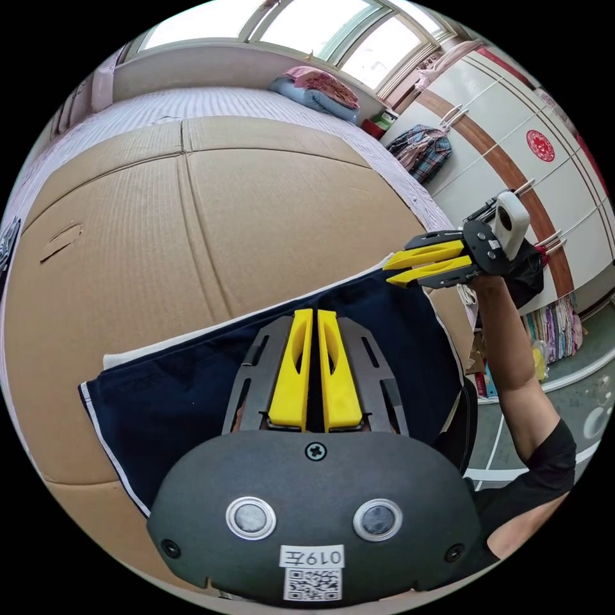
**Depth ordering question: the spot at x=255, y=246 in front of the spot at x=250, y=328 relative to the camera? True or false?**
False

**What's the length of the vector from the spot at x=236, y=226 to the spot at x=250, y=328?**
23.0 cm

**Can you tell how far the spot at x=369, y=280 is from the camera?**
38.9 cm

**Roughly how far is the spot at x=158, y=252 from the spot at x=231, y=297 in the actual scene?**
17.1 cm

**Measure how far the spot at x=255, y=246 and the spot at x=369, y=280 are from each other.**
25.5 cm

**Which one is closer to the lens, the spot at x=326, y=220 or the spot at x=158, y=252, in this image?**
The spot at x=158, y=252

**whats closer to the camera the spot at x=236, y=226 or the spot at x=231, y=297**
The spot at x=231, y=297

